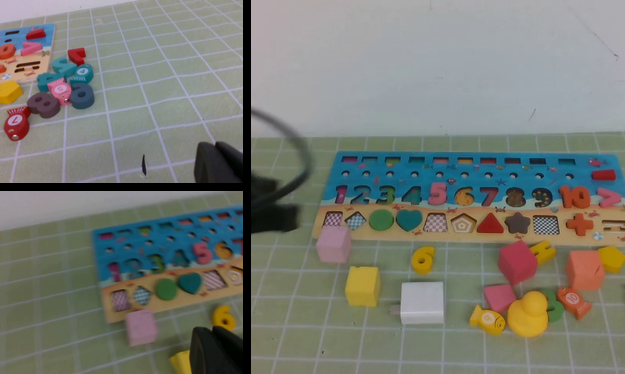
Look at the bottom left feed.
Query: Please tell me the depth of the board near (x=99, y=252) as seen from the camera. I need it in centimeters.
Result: 41.8
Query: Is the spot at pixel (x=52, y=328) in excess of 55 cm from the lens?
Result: No.
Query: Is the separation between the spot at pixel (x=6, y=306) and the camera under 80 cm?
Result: Yes.
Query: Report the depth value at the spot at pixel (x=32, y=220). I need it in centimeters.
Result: 45.3
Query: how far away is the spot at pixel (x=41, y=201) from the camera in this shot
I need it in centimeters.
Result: 43.4
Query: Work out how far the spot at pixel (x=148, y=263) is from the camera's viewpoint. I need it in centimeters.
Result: 40.4
